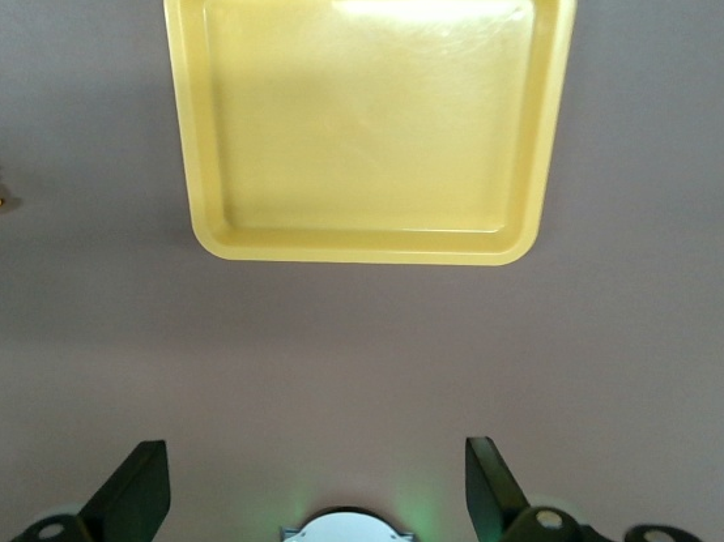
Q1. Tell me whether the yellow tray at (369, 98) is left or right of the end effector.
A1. The yellow tray at (369, 98)? right.

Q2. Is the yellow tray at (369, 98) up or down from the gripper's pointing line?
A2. It's up in the gripper's frame.

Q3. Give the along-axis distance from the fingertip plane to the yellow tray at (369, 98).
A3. It's 12.6 inches.

